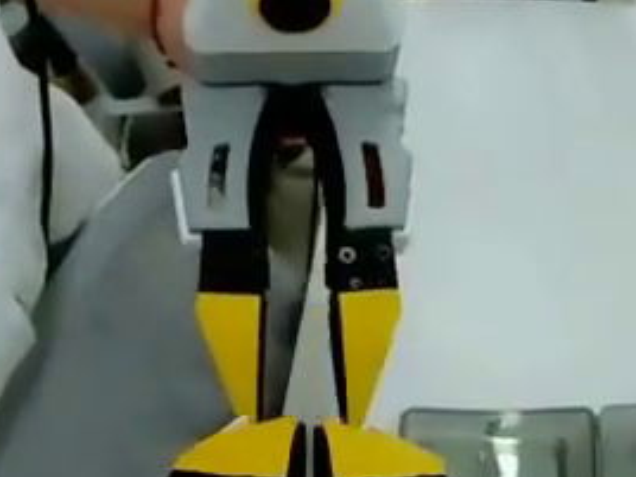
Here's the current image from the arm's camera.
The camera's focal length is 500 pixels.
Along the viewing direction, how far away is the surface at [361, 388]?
approximately 149 millimeters
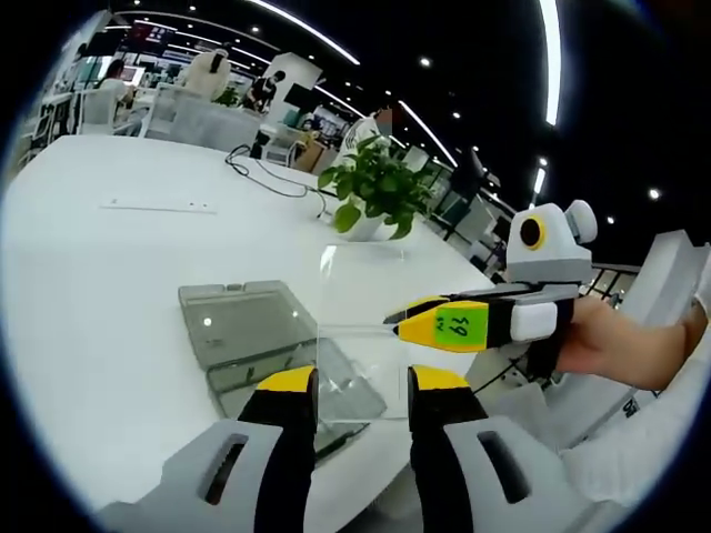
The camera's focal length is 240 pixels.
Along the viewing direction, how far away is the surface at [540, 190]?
approximately 3678 millimeters
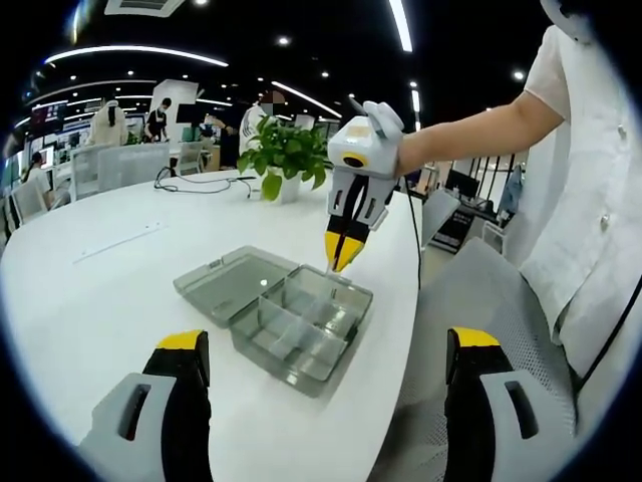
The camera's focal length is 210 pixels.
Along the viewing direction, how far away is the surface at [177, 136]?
approximately 2988 millimeters
